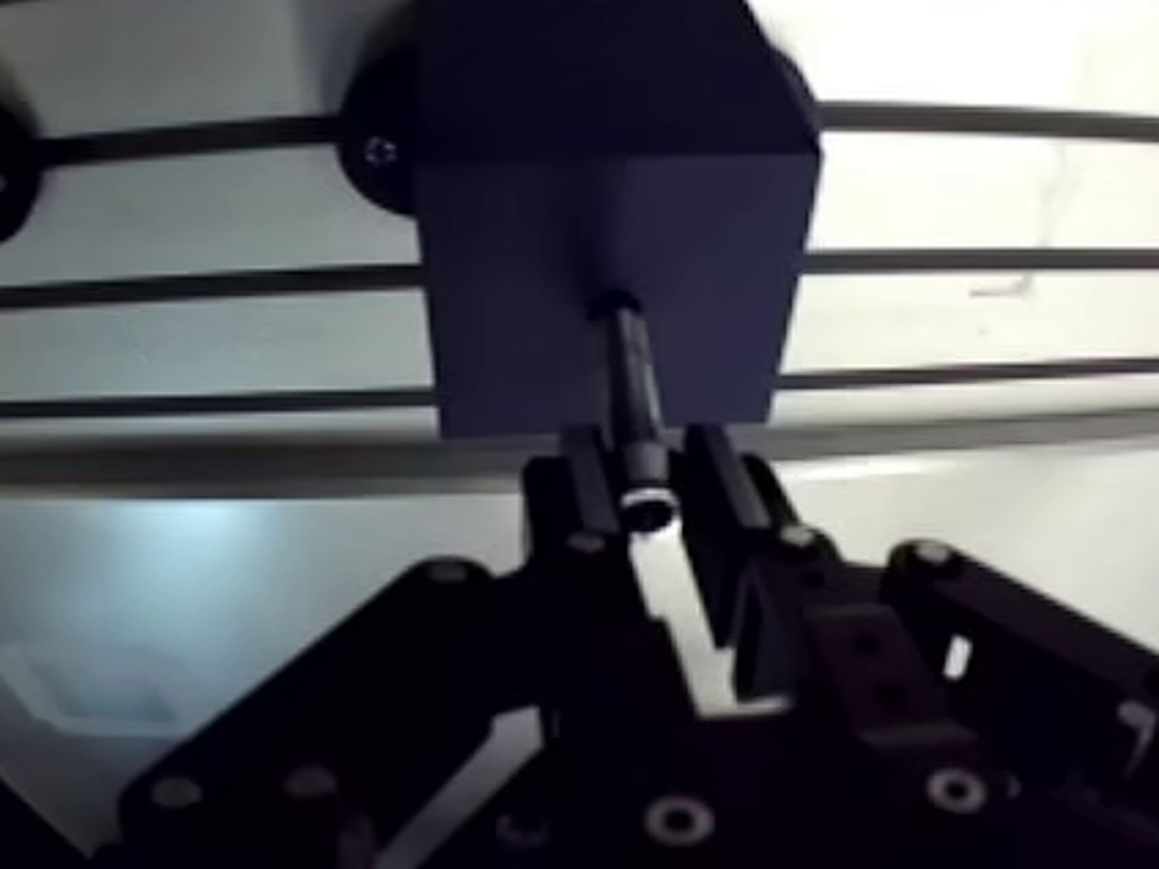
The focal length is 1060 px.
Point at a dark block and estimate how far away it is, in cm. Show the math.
Pixel: (615, 143)
Opposite edges: (418, 214), (812, 200)
Apparent size = sqrt((812 - 418)^2 + (214 - 200)^2) = 394 px
Real size: about 7.3 cm
Distance from the camera = focal length * real size / apparent size = 1060 * 7.3 / 394 = 19.6 cm
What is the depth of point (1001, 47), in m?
0.23
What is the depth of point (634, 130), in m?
0.19
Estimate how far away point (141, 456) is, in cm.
35.0
